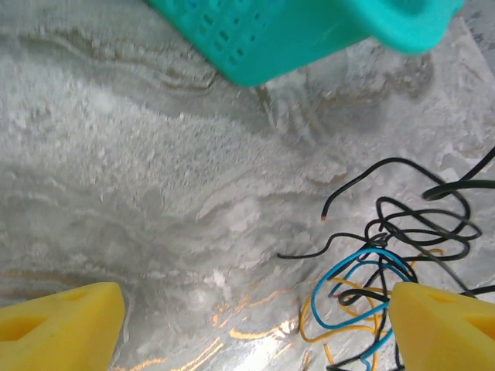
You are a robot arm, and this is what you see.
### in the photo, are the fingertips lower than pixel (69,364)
No.

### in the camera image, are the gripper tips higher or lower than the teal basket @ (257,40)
In the camera image, the gripper tips appear lower than the teal basket @ (257,40).

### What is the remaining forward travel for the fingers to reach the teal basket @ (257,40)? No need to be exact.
The remaining forward travel before the fingers are even with the teal basket is 4 inches.

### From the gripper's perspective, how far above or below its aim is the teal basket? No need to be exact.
In the gripper's frame, the teal basket sits relative to its pointing line, up or down, at 3 inches up.

